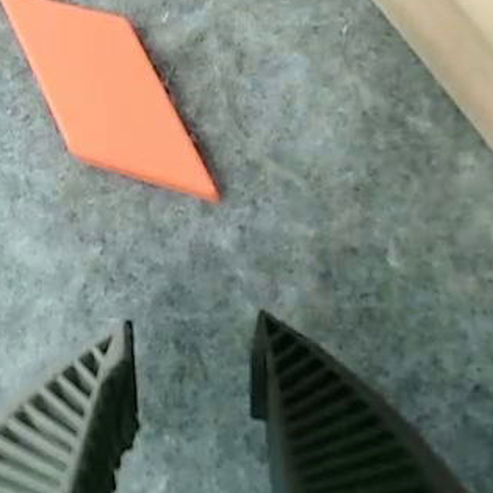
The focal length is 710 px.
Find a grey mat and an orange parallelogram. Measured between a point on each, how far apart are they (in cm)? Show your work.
Grey mat: pixel (363, 262), depth: about 15.9 cm
Orange parallelogram: pixel (105, 89), depth: about 16.8 cm
Gap in the image plane: about 7.1 cm
Depth gap = 16.8 - 15.9 = 0.9 cm
Distance = sqrt(gap in the image plane^2 + depth gap^2) = sqrt(7.1^2 + 0.9^2) = 7.2 cm
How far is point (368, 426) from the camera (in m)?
0.097
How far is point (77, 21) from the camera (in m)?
0.172
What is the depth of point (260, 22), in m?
0.172
